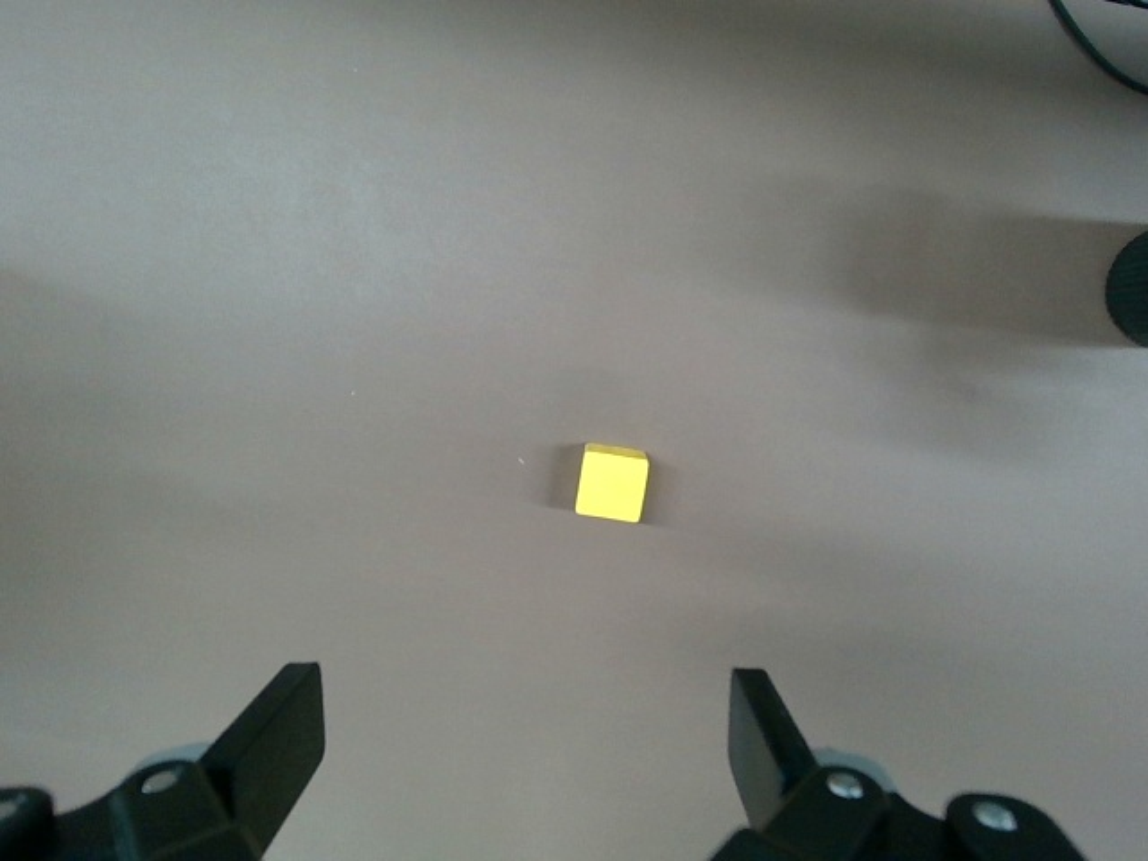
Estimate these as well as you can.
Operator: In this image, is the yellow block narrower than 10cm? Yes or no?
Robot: Yes.
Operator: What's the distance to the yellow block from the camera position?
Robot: Looking through the camera, the yellow block is about 53.0cm away.
